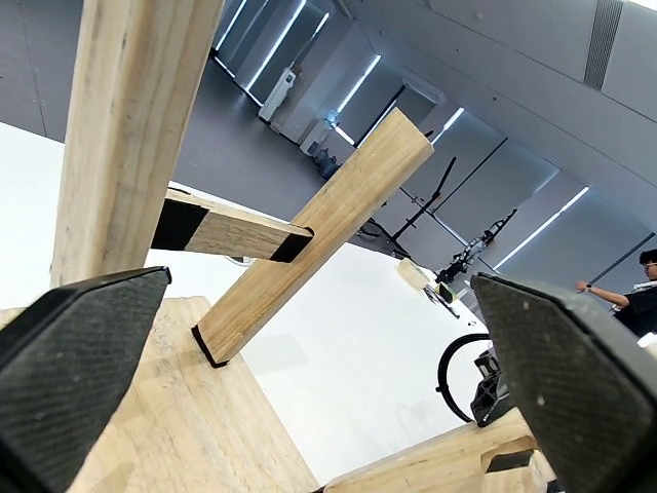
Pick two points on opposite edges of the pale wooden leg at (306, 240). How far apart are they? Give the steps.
True span ≈ 22.3 cm
Opposite edges: (203, 347), (415, 128)
Apparent span = sqrt((415 - 203)^2 + (347 - 128)^2) = 305 px
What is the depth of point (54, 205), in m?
0.273
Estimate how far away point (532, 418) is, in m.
0.068
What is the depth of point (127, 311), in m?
0.076
